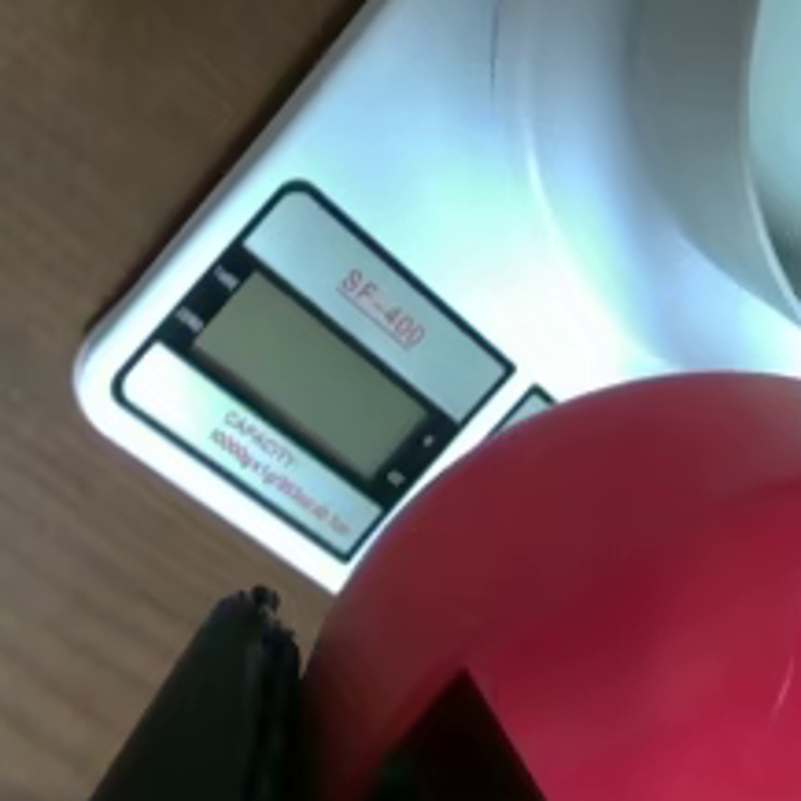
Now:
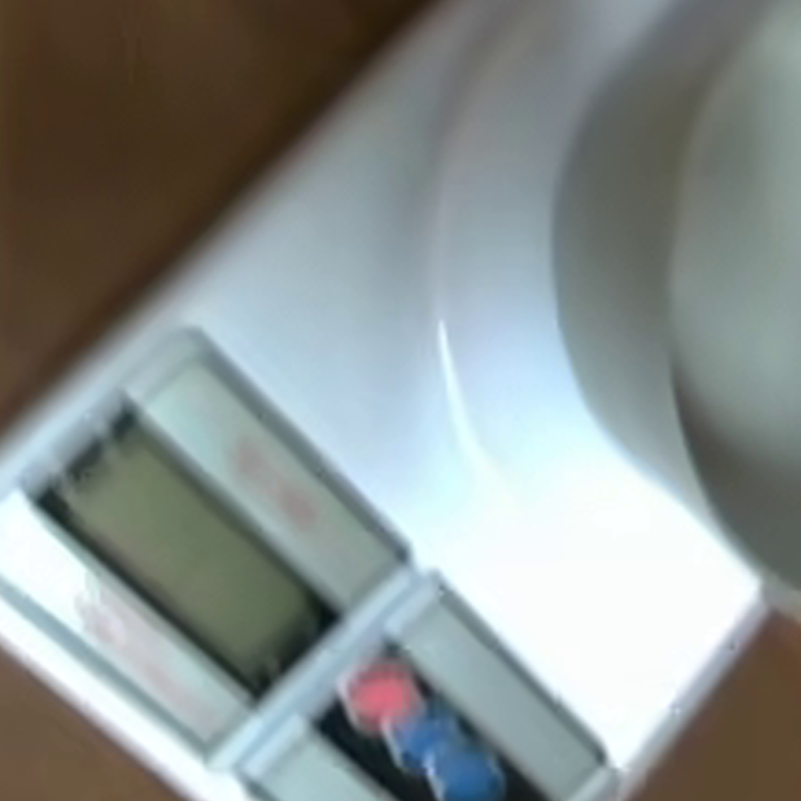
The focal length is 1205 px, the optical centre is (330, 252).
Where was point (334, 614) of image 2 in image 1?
[452, 426]
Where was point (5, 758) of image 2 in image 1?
[164, 573]
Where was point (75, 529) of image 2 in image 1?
[205, 367]
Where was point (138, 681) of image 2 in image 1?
[277, 495]
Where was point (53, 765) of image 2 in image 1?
[206, 576]
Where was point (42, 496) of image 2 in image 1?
[174, 340]
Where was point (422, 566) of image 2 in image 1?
[527, 380]
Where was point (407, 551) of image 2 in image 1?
[514, 364]
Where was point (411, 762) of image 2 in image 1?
hidden
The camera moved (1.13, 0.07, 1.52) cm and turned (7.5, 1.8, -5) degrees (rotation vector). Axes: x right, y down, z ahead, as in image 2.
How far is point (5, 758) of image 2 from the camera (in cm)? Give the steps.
Same point in image 1: (164, 573)
Lens distortion: small
With the camera's turn undone = (164, 573) rotated by (-7.5, -1.8, 5) degrees = (81, 733)
Parallax in x = 81 - 5 = 76 px
Pixels from centre = 81 - 330 = -249 px
Depth = (focal length * move right - pixels from centre * move ahead) / parallax = (1205 * 1.13 - (-249) * 1.52) / 76 = (1361.65 - (-378.48)) / 76 = 1740.13 / 76 = 22.9 cm
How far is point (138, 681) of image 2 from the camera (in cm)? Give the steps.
Same point in image 1: (277, 495)
Lens distortion: small
With the camera's turn undone = (277, 495) rotated by (-7.5, -1.8, 5) degrees = (208, 658)
Parallax in x = 208 - 138 = 70 px
Pixels from centre = 208 - 330 = -122 px
Depth = (focal length * move right - pixels from centre * move ahead) / parallax = (1205 * 1.13 - (-122) * 1.52) / 70 = (1361.65 - (-185.44)) / 70 = 1547.09 / 70 = 22.1 cm
